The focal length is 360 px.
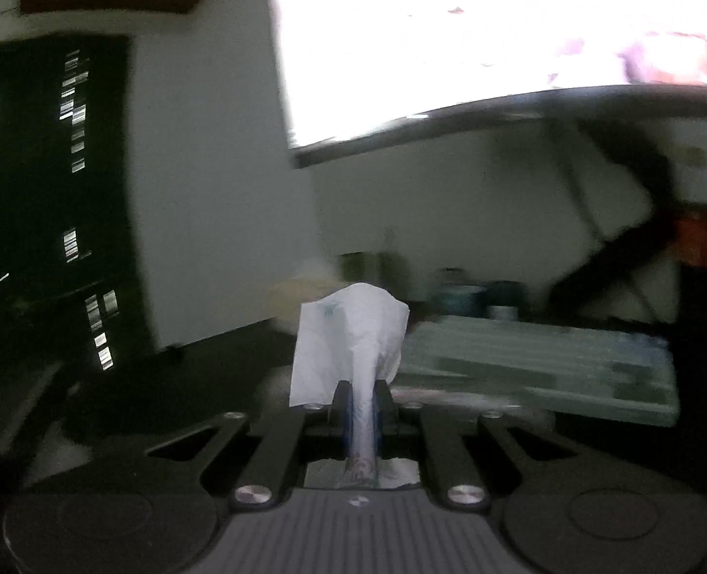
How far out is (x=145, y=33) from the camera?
1.010 meters

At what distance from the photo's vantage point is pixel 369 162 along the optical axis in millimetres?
702

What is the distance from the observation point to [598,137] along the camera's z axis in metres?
0.354

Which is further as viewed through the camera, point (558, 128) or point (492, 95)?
point (558, 128)

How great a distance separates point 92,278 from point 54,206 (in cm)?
29.4

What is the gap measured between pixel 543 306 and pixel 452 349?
230 mm

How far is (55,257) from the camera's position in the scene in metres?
0.917

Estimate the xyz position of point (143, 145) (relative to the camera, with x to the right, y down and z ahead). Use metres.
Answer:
(-0.765, -0.521, 1.094)

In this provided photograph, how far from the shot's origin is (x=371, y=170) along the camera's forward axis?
2.307ft

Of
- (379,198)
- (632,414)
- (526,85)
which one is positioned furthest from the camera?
(379,198)

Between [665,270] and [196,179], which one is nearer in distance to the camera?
[665,270]

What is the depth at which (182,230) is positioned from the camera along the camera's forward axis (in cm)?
122.1

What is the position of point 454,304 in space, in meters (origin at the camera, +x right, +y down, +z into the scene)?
(0.139, 0.023, 0.486)

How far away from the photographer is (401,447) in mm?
82

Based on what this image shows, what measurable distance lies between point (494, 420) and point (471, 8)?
1.195ft

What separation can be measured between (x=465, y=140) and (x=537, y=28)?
333 millimetres

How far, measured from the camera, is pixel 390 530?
4.6 cm

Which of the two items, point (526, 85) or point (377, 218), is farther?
point (377, 218)

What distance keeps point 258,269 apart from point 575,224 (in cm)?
81.5

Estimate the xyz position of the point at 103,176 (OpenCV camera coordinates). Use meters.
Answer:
(-0.878, -0.397, 1.014)

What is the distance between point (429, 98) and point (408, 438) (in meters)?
0.337

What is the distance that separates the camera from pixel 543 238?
512 millimetres

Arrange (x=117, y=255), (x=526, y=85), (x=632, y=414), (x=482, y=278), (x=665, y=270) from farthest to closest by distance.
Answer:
(x=117, y=255) > (x=482, y=278) > (x=665, y=270) > (x=526, y=85) > (x=632, y=414)
